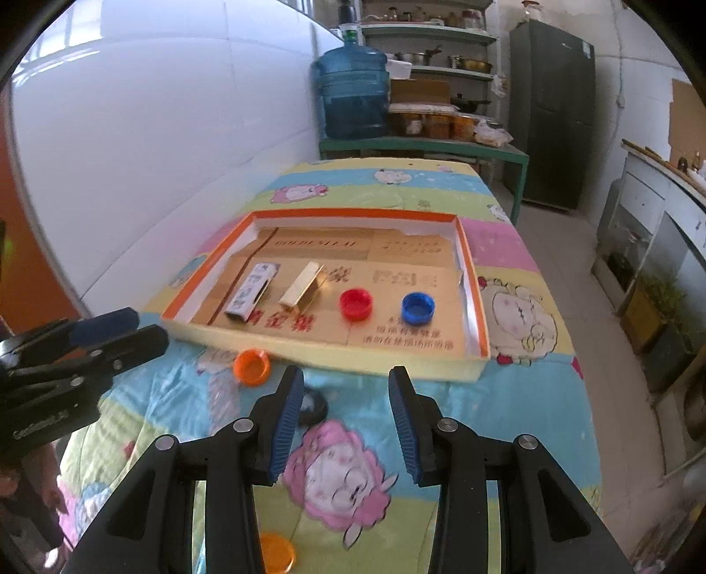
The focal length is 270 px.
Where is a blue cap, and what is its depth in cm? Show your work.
Location: (418, 305)
Opposite edges: (402, 308), (434, 308)
Size in the image = 434 - 402 = 32 px
Physical size ≈ 3.0 cm
Depth = focal length * physical size / size in the image = 270 * 3.0 / 32 = 25.3 cm
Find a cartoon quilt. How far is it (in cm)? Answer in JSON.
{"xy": [347, 503], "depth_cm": 13.8}
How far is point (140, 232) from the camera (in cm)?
28.0
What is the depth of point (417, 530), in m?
0.12
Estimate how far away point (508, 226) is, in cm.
36.9
